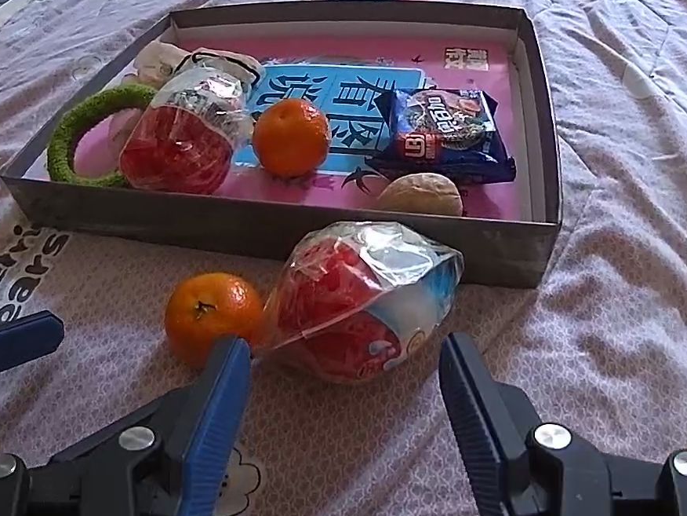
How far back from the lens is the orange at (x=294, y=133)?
9.0 inches
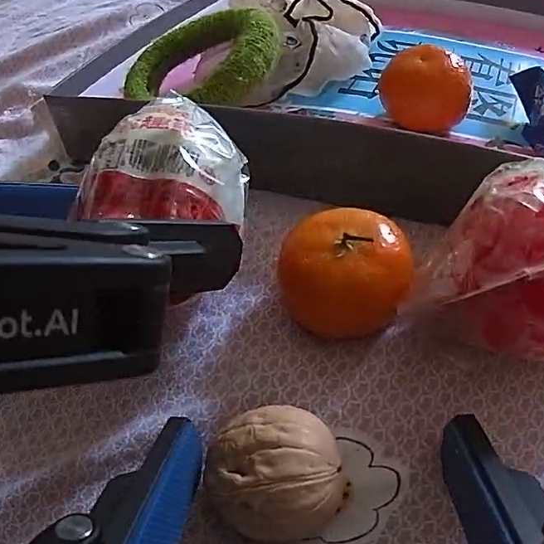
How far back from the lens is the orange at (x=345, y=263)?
5.2 inches
